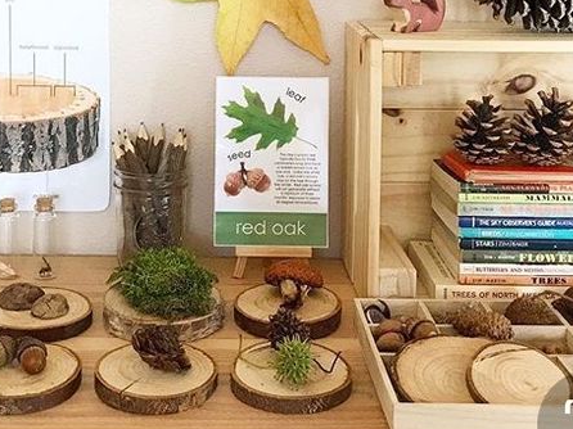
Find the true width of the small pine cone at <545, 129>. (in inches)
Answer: 2.2
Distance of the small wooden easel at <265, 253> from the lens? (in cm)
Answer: 128.4
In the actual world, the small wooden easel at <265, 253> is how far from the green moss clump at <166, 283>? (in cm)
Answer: 14.5
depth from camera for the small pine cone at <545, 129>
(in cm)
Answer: 122.1
